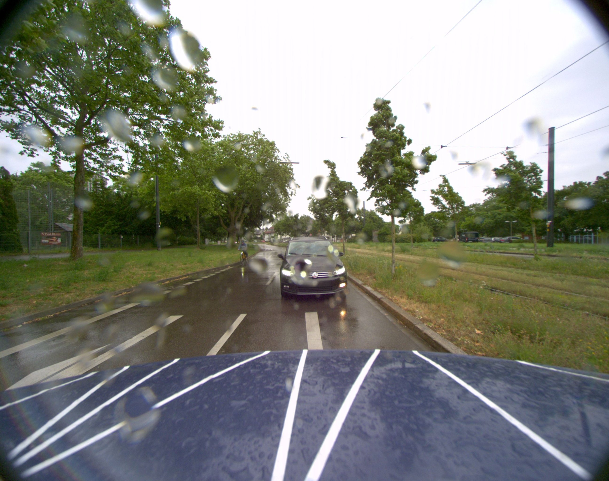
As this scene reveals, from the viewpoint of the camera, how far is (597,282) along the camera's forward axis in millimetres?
7333

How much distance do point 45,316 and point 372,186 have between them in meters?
9.60

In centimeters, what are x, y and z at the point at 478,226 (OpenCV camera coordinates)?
(5636, -524, 6995)

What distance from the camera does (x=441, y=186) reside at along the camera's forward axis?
58.3 ft

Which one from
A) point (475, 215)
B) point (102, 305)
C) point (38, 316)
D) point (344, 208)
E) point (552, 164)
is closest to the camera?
point (38, 316)

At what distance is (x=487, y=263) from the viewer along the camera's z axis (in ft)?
39.6

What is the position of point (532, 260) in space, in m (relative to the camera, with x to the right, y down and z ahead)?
(11.74, 0.92, 11.06)

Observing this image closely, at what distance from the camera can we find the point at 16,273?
7.57 metres

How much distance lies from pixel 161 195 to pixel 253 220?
16580 millimetres

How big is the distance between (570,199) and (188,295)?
44732 millimetres

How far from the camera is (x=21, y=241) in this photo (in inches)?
549

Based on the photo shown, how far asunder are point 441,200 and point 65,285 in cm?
2266

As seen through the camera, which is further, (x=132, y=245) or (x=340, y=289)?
(x=132, y=245)

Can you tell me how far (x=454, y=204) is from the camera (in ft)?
55.0

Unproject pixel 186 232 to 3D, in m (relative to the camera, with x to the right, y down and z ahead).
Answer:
(-26.65, -2.32, 47.93)

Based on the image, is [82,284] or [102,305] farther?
[82,284]

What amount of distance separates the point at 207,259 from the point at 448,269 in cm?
1501

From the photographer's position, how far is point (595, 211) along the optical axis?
26.5 meters

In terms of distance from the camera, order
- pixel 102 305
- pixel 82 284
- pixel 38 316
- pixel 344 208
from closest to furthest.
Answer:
pixel 38 316, pixel 102 305, pixel 82 284, pixel 344 208

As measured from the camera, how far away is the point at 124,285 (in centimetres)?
761

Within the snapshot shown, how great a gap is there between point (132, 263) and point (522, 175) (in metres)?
21.7

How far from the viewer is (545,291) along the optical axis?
20.4 ft

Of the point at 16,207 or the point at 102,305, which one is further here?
the point at 16,207
